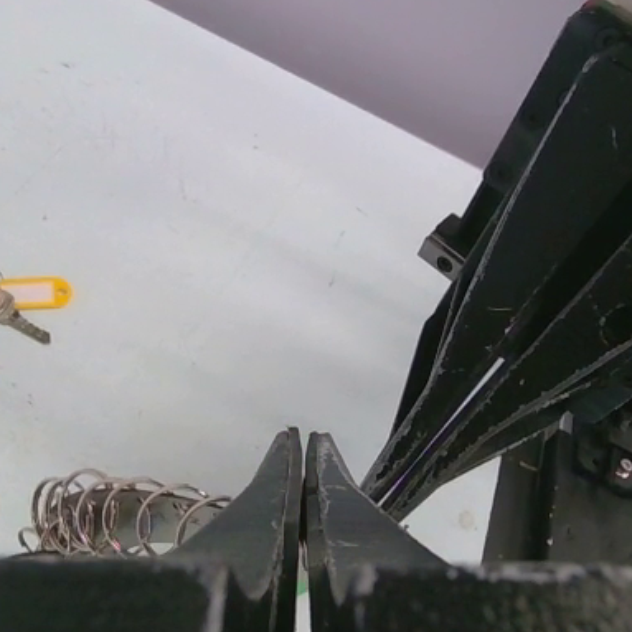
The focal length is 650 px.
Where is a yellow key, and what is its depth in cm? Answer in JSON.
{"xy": [32, 291], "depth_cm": 41.3}
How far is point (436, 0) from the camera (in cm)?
65.3
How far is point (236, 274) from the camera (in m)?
0.483
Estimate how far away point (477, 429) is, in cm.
15.4
